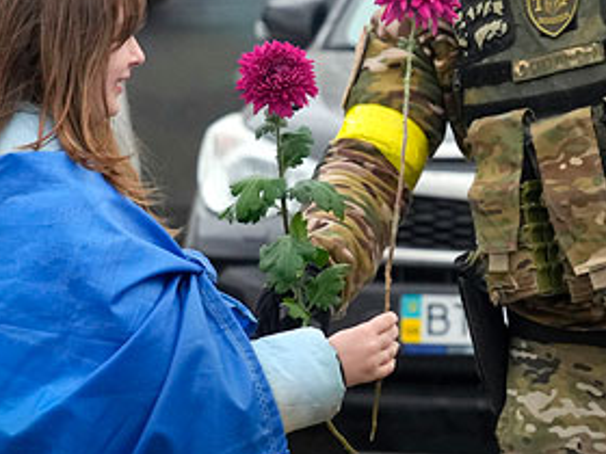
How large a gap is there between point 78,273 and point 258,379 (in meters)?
0.30

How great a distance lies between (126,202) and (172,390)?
26 cm

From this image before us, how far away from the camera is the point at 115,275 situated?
2.95 metres

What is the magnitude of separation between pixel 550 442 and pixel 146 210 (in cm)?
90

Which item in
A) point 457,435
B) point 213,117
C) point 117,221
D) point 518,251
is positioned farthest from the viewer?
point 213,117

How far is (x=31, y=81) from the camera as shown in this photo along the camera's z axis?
3.13 metres

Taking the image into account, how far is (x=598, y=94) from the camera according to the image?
3678 millimetres

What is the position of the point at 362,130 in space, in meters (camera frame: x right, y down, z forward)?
(0.10, -0.16, 3.77)

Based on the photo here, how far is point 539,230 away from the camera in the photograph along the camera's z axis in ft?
12.1

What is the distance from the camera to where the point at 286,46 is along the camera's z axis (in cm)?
341

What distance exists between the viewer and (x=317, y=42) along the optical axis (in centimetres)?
683

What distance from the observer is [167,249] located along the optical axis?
9.95 ft

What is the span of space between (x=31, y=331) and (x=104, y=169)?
0.25 m

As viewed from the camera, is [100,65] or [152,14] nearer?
[100,65]

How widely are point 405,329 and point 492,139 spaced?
216 cm

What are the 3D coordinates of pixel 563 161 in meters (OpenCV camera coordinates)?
(0.42, -0.11, 3.64)

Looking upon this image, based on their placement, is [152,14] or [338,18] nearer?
[338,18]

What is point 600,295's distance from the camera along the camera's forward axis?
3.61 meters

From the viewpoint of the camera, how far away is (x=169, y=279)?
3002 millimetres

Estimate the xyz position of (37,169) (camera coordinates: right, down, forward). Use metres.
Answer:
(-0.35, -0.08, 3.03)

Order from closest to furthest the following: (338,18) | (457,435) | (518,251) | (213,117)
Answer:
1. (518,251)
2. (457,435)
3. (338,18)
4. (213,117)

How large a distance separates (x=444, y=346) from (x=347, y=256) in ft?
7.31
